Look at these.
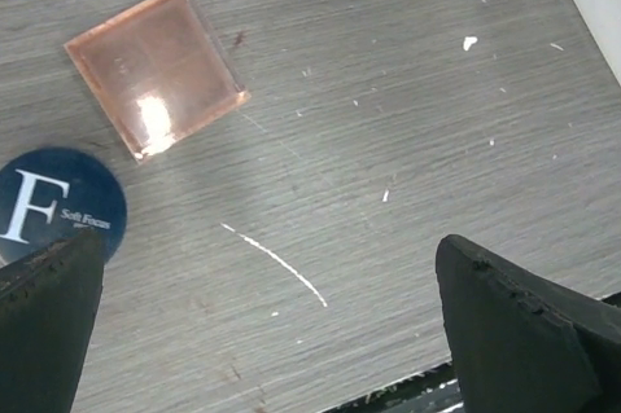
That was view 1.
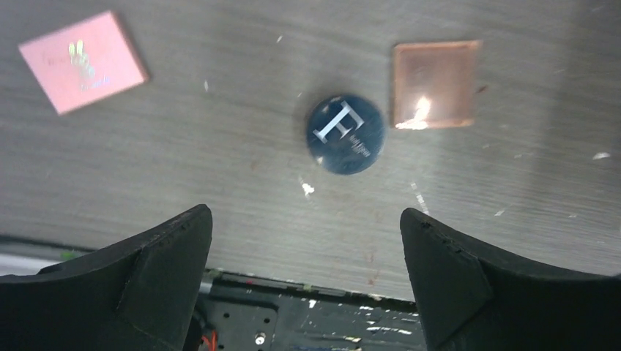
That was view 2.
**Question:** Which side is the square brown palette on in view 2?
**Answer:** Right.

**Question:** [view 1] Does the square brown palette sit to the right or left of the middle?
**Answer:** Left.

